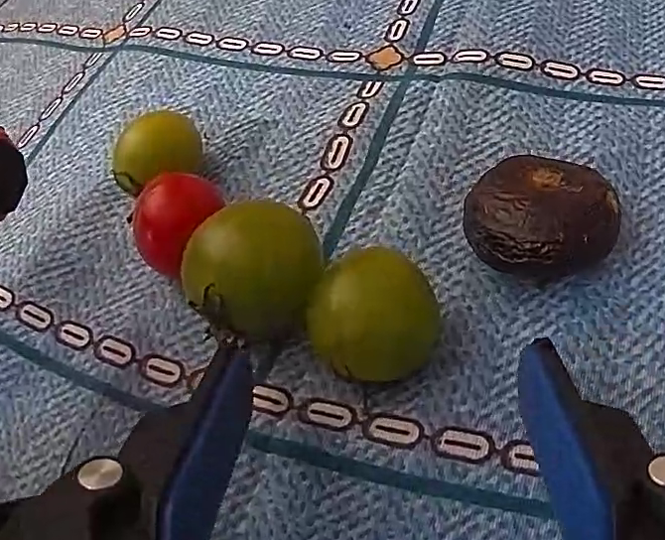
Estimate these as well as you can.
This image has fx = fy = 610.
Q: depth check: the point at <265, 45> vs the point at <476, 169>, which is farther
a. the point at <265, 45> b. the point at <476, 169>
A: a
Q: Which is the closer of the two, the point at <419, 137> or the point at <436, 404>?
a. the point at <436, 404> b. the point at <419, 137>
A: a
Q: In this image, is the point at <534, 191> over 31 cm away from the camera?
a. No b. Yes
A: a
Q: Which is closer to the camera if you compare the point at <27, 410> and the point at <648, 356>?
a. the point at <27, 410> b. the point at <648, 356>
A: b
